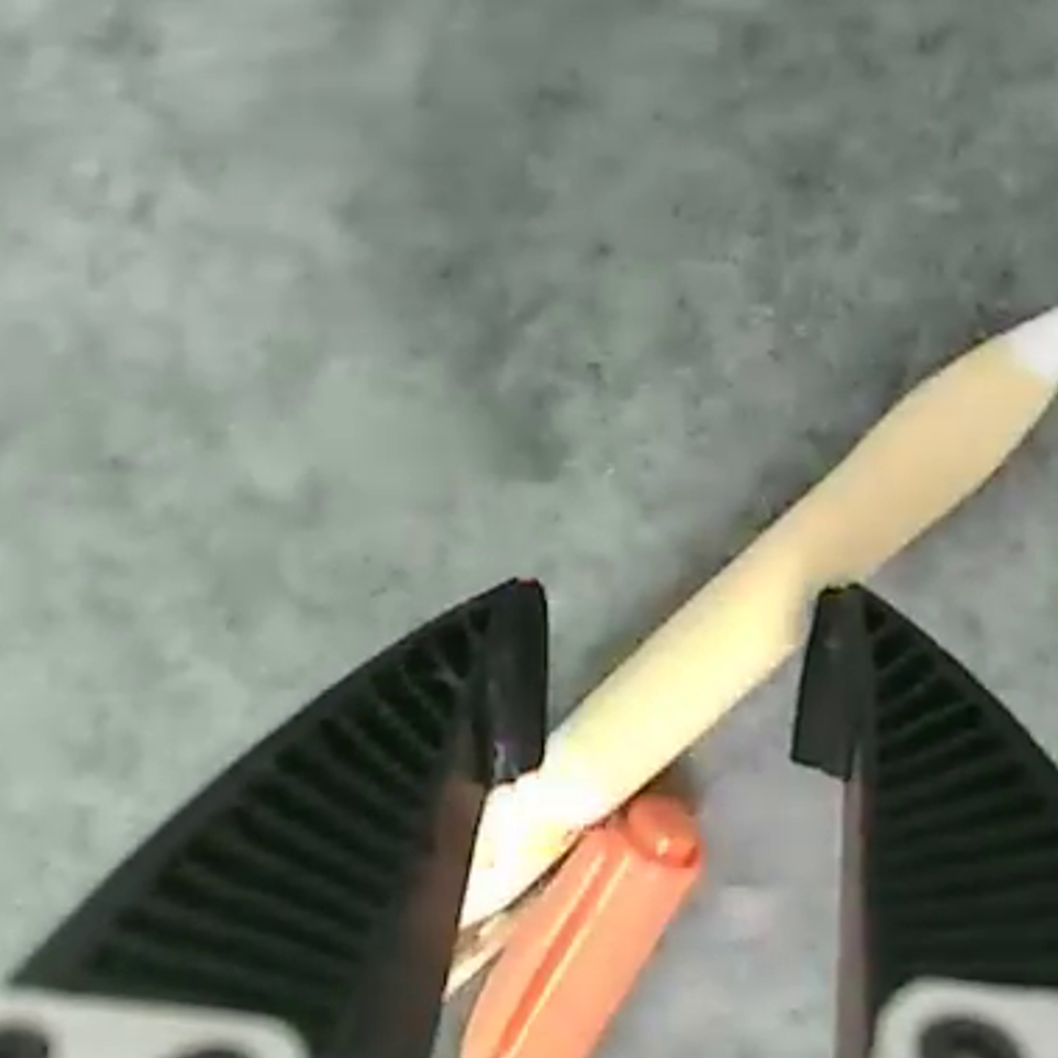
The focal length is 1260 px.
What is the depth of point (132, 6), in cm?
13.5
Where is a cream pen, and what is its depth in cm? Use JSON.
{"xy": [855, 503], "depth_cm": 12.9}
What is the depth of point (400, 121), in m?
0.13
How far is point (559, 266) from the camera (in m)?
0.13
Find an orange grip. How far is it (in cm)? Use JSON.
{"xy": [573, 939], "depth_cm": 14.6}
